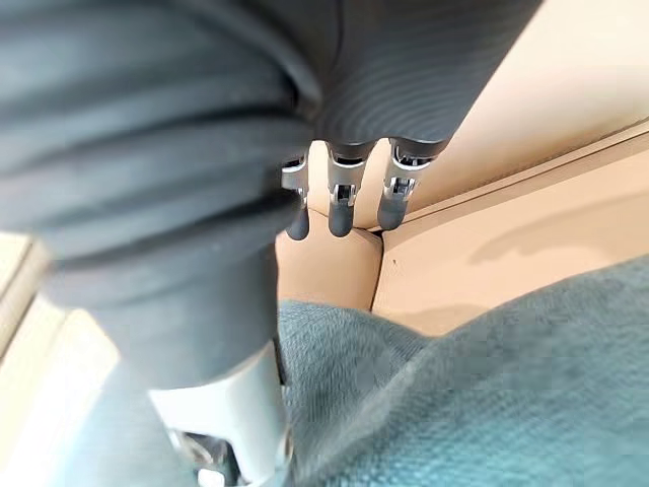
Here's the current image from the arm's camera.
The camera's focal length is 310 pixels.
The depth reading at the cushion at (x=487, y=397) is 9 centimeters.
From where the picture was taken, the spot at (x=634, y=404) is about 8 centimeters away.
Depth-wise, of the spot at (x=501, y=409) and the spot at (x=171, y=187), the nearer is the spot at (x=171, y=187).
